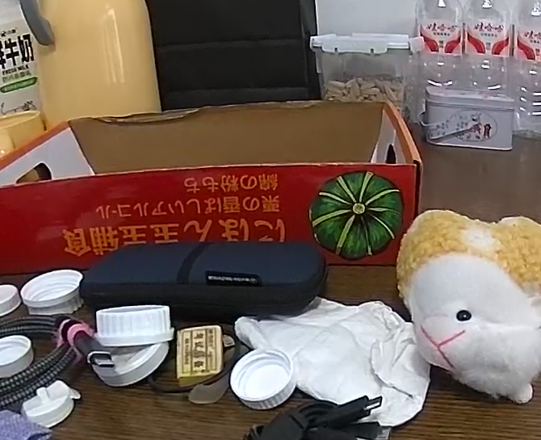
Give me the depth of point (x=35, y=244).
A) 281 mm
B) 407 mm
B
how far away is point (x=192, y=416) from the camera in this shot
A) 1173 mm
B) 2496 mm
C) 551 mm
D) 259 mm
D
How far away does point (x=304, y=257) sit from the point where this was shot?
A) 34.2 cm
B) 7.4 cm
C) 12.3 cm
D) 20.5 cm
A
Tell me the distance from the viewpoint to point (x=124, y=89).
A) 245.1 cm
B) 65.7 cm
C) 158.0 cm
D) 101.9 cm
B
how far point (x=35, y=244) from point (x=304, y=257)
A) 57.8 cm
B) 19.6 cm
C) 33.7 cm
B
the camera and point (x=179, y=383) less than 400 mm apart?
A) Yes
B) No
A
